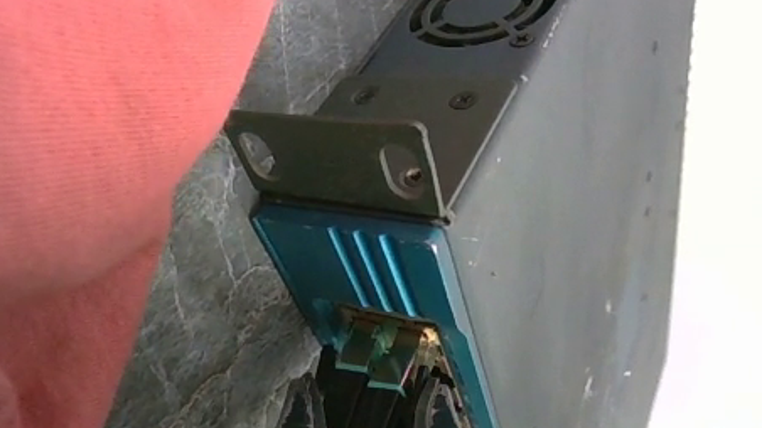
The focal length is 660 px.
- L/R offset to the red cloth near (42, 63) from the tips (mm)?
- Left 32 mm
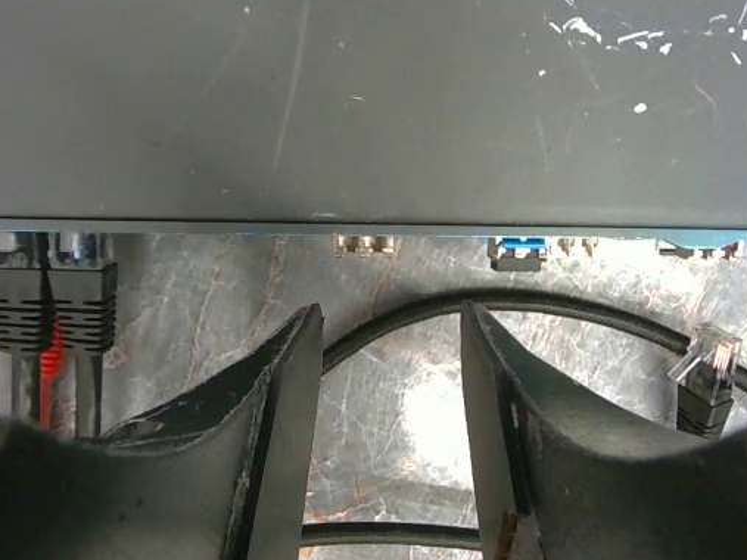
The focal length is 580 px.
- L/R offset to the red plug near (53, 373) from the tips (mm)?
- Left 95 mm
